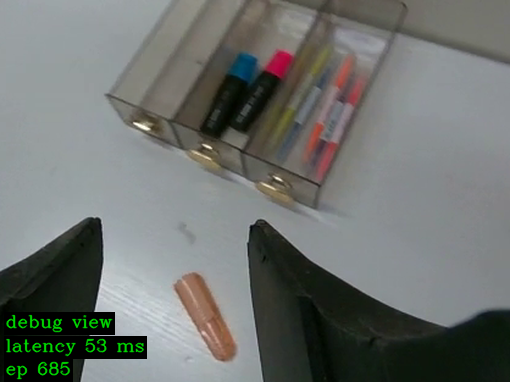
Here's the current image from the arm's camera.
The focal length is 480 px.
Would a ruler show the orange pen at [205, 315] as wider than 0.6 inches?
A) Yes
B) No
A)
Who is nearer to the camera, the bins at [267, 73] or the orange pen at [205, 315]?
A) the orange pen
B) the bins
A)
